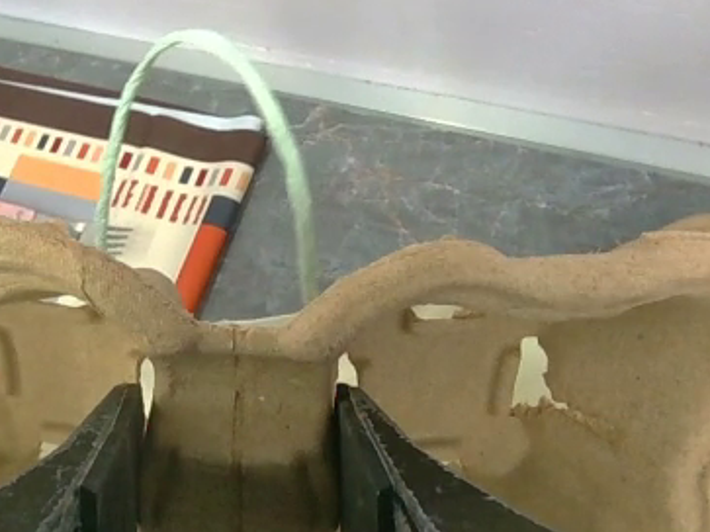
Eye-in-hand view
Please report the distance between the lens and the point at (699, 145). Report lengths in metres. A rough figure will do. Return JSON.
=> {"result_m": 0.52}
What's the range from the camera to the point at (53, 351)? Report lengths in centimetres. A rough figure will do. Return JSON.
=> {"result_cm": 17}
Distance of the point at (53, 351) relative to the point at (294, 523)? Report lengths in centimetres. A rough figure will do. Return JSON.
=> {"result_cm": 7}
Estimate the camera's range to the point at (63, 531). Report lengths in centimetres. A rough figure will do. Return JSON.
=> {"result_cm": 8}
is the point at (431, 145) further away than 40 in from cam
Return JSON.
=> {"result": false}
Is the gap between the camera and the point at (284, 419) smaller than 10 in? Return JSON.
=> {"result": true}
